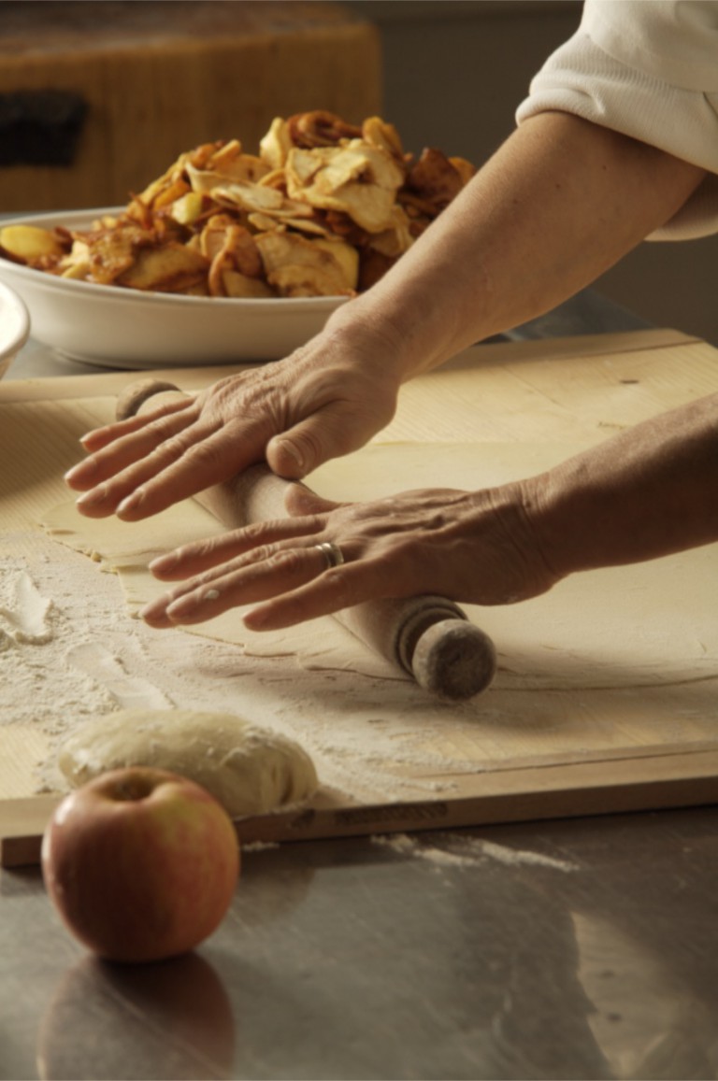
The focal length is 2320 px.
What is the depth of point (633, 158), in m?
1.55
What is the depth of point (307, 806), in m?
1.04
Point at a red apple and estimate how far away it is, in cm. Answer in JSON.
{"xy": [140, 864], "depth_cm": 91.3}
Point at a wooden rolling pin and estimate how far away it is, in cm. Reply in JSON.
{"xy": [372, 621], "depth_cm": 118.4}
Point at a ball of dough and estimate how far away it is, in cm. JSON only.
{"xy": [195, 755], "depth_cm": 103.2}
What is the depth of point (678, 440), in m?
1.18
